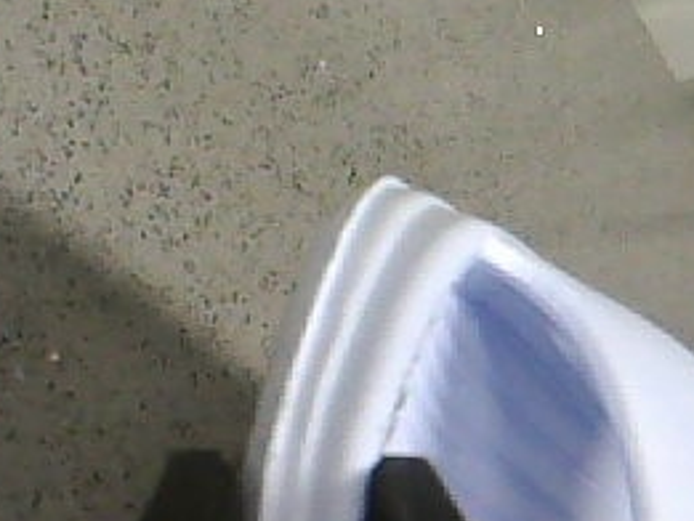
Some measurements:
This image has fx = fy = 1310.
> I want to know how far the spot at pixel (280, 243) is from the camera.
Depth: 346 millimetres.
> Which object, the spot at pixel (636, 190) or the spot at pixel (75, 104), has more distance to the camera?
The more distant is the spot at pixel (636, 190).
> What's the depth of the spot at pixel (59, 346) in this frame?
Approximately 267 millimetres.
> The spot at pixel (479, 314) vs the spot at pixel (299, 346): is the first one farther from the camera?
Yes.
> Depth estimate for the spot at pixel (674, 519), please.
Depth: 127 millimetres.
